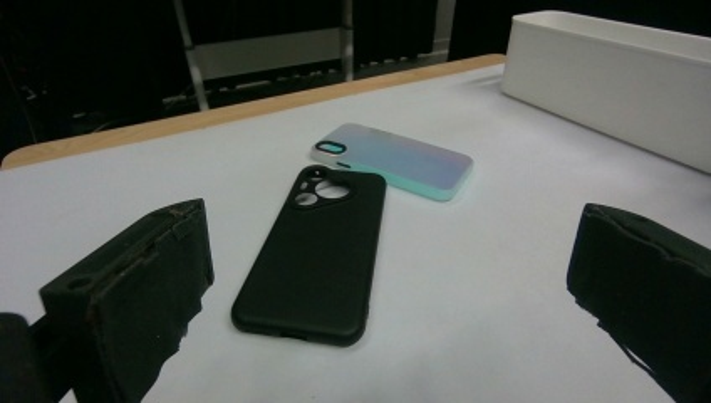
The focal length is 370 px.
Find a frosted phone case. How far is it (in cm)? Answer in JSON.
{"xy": [423, 168], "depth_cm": 32.8}
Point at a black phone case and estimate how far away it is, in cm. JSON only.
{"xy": [304, 293], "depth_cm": 21.4}
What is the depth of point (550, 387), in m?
0.18
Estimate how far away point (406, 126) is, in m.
0.42
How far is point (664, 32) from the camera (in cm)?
39.4
